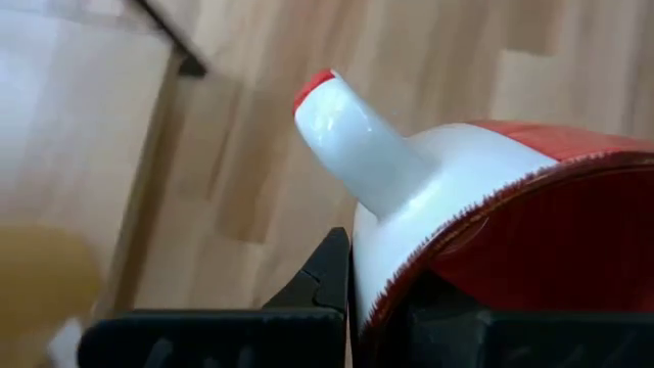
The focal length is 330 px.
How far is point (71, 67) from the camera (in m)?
0.198
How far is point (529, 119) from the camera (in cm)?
22.8
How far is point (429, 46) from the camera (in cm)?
23.6
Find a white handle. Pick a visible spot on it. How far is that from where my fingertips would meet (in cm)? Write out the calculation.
Where the fingertips would meet: pixel (359, 244), depth ~ 11.0 cm
White handle: pixel (362, 149), depth ~ 6.6 cm
Ahead = object depth - fingertip depth = 6.6 - 11.0 = -4.4 cm
Right of the fingertips ~ -0.3 cm
Down from the fingertips ~ -2.6 cm
Straight-line distance = sqrt(ahead**2 + right**2 + down**2) = sqrt((-4.4)**2 + (-0.3)**2 + (-2.6)**2) = 5.1 cm
